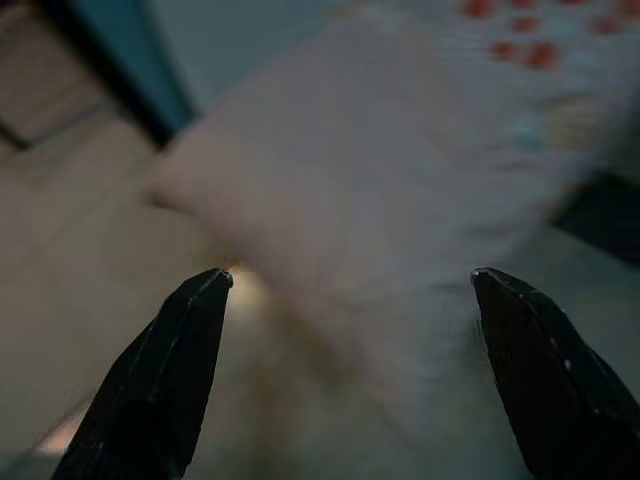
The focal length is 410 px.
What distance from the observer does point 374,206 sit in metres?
0.324

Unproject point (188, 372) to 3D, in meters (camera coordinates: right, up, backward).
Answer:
(-0.026, -0.027, -0.081)

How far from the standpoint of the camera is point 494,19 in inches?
14.86

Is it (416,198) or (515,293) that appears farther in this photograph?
(416,198)

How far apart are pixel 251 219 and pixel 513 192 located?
21.5 cm

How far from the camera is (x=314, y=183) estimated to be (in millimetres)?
349

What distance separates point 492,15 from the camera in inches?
14.96

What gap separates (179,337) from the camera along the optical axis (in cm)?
7.8

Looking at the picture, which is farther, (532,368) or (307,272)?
(307,272)

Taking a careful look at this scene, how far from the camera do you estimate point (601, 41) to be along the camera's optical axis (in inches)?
13.37

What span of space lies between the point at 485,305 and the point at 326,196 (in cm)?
24.3

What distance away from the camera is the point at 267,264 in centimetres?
34.4

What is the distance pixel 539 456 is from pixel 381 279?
219 millimetres

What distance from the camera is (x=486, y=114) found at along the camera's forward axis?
33.9 centimetres

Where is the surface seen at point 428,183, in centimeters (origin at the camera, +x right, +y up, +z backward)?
(8.5, 4.3, -32.3)

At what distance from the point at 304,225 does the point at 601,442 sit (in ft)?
0.918

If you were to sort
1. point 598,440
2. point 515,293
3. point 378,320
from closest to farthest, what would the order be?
point 598,440 < point 515,293 < point 378,320

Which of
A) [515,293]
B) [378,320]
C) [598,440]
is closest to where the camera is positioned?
[598,440]

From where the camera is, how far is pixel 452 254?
0.293 metres

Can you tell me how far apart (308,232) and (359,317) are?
82 mm

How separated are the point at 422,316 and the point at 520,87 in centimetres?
21.4

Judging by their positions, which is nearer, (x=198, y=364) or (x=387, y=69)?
(x=198, y=364)

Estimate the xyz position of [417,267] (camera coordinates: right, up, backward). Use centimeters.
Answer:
(7.0, -2.1, -29.4)
